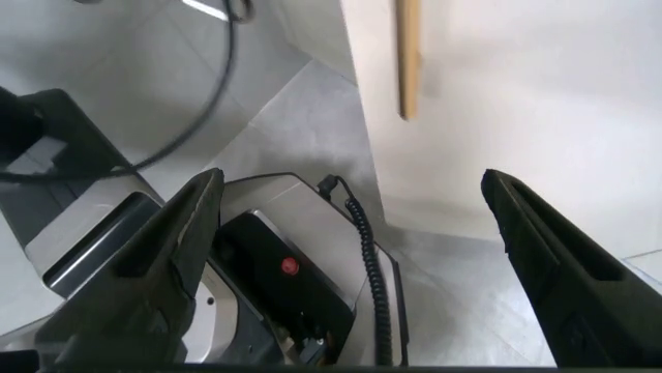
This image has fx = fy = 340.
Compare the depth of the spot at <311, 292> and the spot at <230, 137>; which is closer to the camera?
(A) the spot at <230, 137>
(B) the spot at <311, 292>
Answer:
(B)
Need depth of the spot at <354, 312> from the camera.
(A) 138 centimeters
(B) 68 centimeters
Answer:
(B)
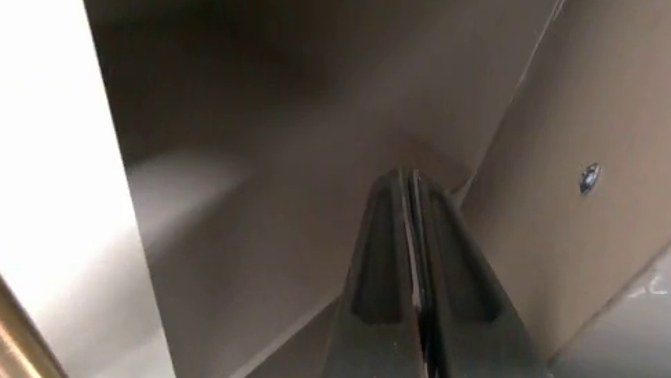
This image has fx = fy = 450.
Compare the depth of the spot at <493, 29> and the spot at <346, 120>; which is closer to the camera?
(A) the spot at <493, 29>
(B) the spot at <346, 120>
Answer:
(A)
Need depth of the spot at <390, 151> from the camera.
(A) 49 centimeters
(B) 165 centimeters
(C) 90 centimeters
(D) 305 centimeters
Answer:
(A)
